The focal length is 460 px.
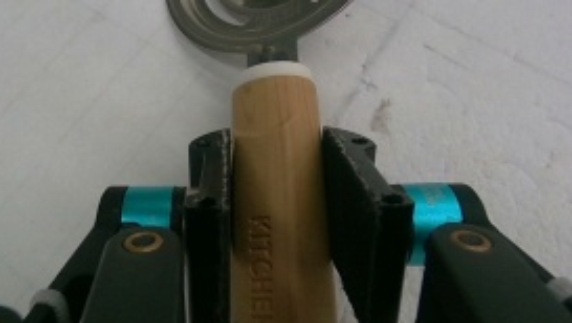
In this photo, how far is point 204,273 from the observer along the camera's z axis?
7.0cm

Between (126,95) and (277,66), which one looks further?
(126,95)

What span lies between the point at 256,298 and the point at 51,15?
0.363 ft

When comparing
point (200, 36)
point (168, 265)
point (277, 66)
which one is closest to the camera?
point (168, 265)

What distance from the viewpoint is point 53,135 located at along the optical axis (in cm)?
12.0

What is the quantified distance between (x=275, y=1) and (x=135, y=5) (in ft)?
0.165

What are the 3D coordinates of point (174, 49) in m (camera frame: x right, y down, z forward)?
(-0.034, -0.034, 0.134)

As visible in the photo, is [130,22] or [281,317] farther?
[130,22]

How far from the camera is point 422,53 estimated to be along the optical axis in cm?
14.2

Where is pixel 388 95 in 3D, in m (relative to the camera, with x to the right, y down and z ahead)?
(0.029, -0.019, 0.136)

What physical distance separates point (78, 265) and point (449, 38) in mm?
125

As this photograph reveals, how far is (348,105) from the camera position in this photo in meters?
0.134

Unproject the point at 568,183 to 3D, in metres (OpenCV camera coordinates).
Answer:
(0.075, 0.006, 0.132)

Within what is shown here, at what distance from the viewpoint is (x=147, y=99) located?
127mm

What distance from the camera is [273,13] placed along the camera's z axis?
0.375 feet

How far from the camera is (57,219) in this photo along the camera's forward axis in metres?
0.112

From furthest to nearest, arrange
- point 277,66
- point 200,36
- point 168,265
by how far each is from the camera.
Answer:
1. point 200,36
2. point 277,66
3. point 168,265

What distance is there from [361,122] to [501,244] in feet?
0.220

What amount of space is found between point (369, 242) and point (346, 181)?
1.3 cm

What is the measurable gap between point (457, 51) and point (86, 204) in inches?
4.60

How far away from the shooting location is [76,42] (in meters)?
0.131

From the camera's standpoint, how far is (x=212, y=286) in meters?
0.071
